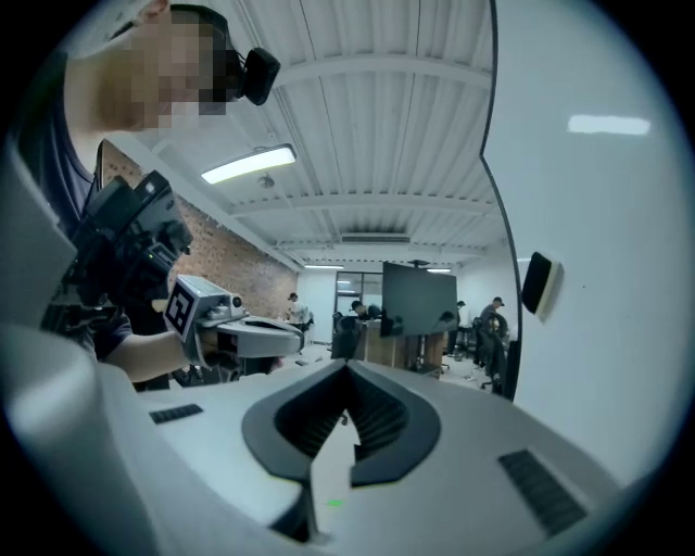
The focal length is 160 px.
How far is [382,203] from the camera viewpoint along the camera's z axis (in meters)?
2.31

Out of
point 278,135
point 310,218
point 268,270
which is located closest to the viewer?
point 278,135

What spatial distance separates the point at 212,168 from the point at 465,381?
4.73m

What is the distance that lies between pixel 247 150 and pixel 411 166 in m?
2.03

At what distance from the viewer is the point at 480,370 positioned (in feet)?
8.28

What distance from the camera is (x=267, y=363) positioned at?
200 mm

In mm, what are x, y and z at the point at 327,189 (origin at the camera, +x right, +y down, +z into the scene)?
(-293, -1287, 2307)

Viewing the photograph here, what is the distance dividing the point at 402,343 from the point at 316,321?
323.7cm

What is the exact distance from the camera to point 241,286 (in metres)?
3.04

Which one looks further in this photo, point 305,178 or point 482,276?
point 482,276

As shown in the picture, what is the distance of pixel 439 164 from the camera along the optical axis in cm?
165.4

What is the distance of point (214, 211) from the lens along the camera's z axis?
7.240ft

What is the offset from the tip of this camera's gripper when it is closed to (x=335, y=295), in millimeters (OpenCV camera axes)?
(-339, 574, 4644)

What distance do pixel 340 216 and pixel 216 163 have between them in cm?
219.9

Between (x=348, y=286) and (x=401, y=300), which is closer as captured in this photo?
(x=401, y=300)

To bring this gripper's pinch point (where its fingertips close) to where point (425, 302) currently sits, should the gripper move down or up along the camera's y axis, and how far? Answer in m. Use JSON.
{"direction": "down", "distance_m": 0.255}

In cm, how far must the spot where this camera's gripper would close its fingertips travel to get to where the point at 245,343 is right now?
12.4

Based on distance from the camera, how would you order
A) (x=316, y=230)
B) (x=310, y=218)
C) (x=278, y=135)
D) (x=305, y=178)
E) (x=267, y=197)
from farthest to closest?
1. (x=316, y=230)
2. (x=310, y=218)
3. (x=267, y=197)
4. (x=305, y=178)
5. (x=278, y=135)

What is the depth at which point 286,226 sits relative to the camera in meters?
3.40

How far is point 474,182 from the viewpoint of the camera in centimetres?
181.0

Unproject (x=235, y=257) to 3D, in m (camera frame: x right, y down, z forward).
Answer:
(-2.186, -0.325, 2.843)

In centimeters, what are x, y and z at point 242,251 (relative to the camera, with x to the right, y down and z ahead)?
(-215.1, -47.8, 304.3)

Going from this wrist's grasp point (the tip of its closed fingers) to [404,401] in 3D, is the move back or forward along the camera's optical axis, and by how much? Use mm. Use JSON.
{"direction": "back", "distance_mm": 46}

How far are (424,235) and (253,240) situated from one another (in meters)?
3.86

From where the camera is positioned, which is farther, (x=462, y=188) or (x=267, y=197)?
(x=267, y=197)

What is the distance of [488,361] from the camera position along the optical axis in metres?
1.93

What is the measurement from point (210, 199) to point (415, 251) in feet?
14.61
